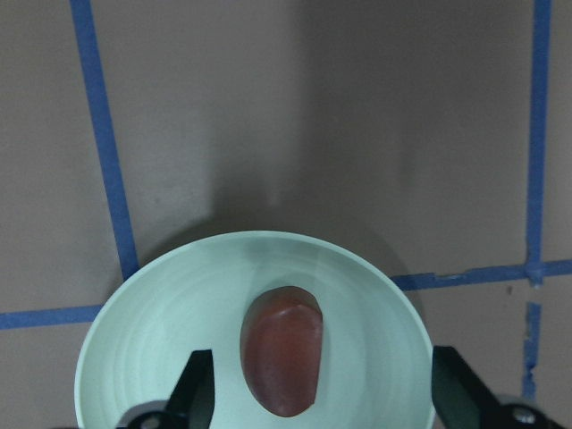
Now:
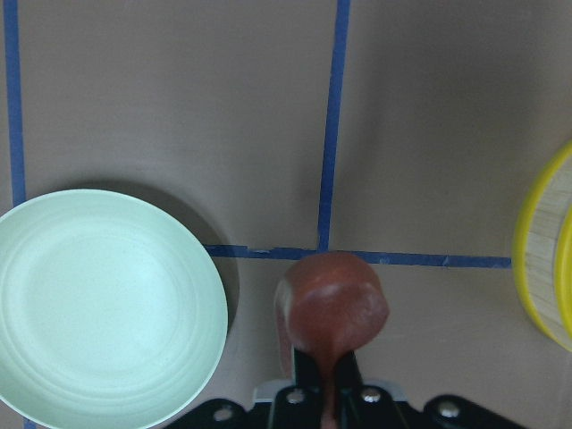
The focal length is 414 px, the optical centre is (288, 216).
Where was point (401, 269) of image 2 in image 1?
out of view
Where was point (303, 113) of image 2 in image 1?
[503, 78]
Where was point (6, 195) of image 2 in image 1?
[109, 248]
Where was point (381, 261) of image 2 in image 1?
out of view
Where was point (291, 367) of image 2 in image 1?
on the gripper
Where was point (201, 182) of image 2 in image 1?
[368, 196]
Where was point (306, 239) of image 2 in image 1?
[510, 255]
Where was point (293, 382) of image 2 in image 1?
on the gripper
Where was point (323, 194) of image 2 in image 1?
[532, 189]
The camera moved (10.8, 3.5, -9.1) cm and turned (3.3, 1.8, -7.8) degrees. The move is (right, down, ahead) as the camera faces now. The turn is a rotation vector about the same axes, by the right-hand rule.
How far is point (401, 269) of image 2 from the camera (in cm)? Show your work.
Match in image 1: out of view, so can't triangulate
Estimated depth ≈ 35.5 cm
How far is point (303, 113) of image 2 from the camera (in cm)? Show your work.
Match in image 1: (503, 78)
Lens distortion: small
With the camera's turn undone = (503, 78) rotated by (-3.3, -1.8, 7.8) degrees = (498, 134)
Parallax in x = 498 − 303 = 195 px
Pixels from centre = 498 − 288 = 210 px
Depth = (focal length × move right − pixels from centre × move ahead) ÷ parallax = (414 × 10.8 − 210 × (-9.1)) ÷ 195 = (4471.2 − (-1911)) ÷ 195 = 6382.2 ÷ 195 = 32.7 cm
